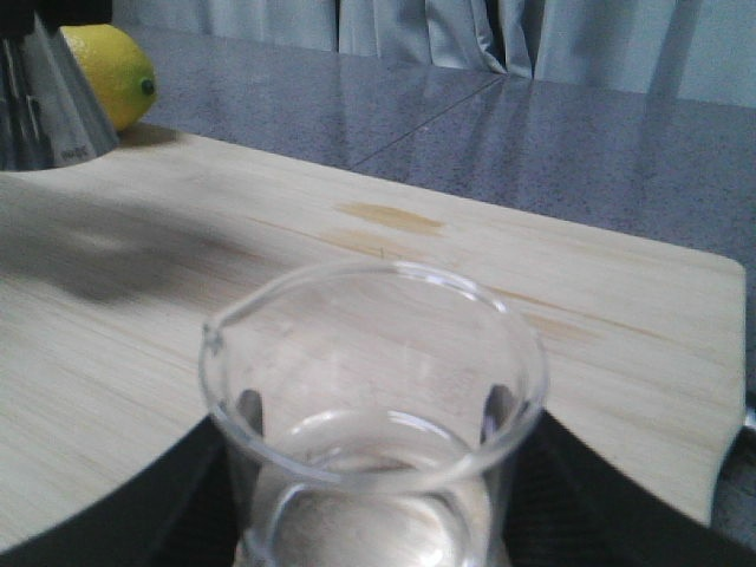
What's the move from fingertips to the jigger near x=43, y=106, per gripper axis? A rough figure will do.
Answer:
Approximately 98 millimeters left, 56 millimeters up and 79 millimeters forward.
